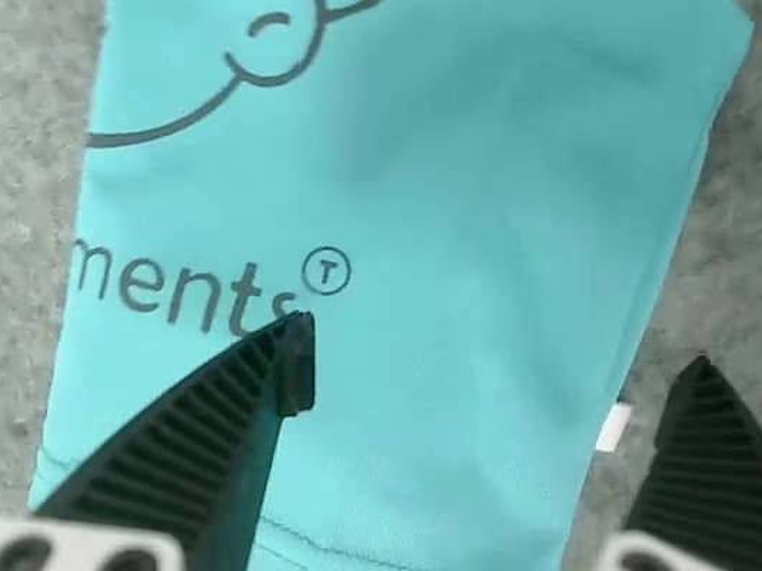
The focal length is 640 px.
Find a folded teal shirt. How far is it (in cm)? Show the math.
Pixel: (459, 158)
Edges: (77, 213), (654, 300)
Size in the image = √((654 - 77)² + (300 - 213)²) = 584 px
Physical size ≈ 15.8 cm
Depth = focal length · physical size / size in the image = 640 · 15.8 / 584 = 17.3 cm
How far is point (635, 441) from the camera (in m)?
0.171
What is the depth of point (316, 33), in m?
0.167
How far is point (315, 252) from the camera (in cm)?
17.4
